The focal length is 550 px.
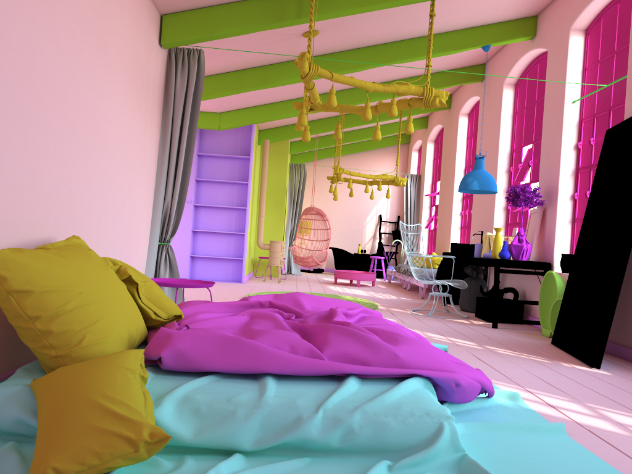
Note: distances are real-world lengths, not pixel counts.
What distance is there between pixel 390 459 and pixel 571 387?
2.11 m

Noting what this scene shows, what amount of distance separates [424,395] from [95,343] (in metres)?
1.49

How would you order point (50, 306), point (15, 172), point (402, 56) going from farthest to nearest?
point (402, 56), point (15, 172), point (50, 306)

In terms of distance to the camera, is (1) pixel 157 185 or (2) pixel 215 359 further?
(1) pixel 157 185

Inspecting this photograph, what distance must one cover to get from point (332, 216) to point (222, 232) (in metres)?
5.79

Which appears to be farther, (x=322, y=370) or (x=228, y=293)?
(x=228, y=293)

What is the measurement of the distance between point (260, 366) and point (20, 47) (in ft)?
6.45

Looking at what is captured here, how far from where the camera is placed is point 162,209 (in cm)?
546

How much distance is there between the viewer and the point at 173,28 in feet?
17.1

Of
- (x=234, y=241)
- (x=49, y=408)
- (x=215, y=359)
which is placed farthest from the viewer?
(x=234, y=241)

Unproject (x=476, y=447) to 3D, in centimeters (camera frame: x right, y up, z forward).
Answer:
(73, -93, 249)

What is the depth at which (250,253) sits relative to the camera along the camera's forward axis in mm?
11410

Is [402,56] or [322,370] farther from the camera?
[402,56]

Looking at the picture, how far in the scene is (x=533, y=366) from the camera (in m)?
4.37

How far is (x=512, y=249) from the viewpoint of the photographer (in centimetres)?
664

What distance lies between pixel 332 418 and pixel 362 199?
44.6 feet

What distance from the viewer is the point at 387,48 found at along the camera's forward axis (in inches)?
288

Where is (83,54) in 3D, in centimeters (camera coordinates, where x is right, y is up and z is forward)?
(-148, 121, 349)

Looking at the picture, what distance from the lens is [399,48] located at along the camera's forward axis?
7.33 meters

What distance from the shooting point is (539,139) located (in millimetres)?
7564

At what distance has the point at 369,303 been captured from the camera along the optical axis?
7718mm

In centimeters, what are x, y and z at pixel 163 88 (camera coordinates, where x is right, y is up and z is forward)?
(-154, 156, 550)

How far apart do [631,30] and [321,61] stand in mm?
3620
